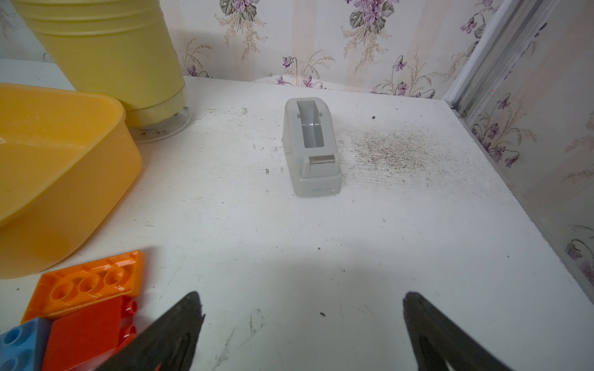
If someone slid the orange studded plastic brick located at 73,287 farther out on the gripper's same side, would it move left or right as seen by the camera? left
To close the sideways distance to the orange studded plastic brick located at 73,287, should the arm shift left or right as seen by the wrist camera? left
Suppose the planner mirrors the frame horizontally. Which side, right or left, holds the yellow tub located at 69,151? right
